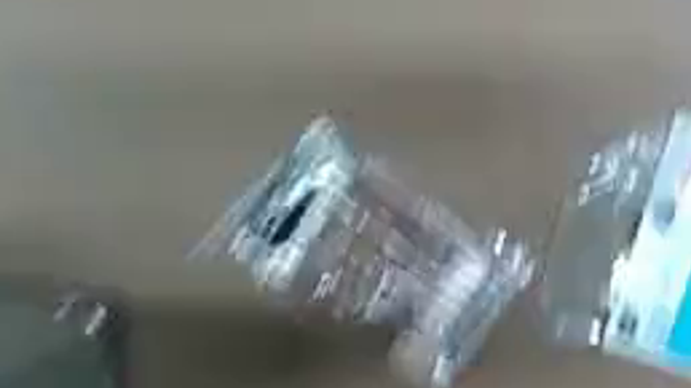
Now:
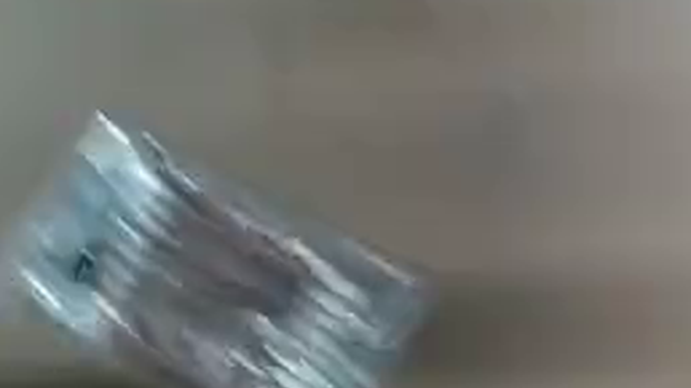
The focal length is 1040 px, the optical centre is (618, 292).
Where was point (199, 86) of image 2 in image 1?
[391, 99]
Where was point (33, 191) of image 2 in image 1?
[254, 165]
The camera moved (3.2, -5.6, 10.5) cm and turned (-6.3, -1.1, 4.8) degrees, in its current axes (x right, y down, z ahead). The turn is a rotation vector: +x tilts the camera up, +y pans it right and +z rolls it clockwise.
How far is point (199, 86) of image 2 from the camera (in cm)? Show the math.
Match in image 1: (391, 99)
Lens distortion: small
Without the rotation = (391, 99) rotated by (6.3, 1.1, -4.8) degrees = (386, -1)
Shift in x = 386 - 199 = 187 px
Pixels from centre = 386 - 618 = -232 px
Depth = (focal length * move right - pixels from centre * move ahead) / shift = (1040 * 3.2 - (-232) * 10.5) / 187 = (3328 - (-2436)) / 187 = 5764 / 187 = 30.8 cm
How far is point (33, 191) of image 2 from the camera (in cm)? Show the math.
Match in image 1: (254, 165)
Lens distortion: small
Without the rotation = (254, 165) rotated by (6.3, 1.1, -4.8) degrees = (256, 79)
Shift in x = 256 - 33 = 223 px
Pixels from centre = 256 - 618 = -362 px
Depth = (focal length * move right - pixels from centre * move ahead) / shift = (1040 * 3.2 - (-362) * 10.5) / 223 = (3328 - (-3801)) / 223 = 7129 / 223 = 32.0 cm
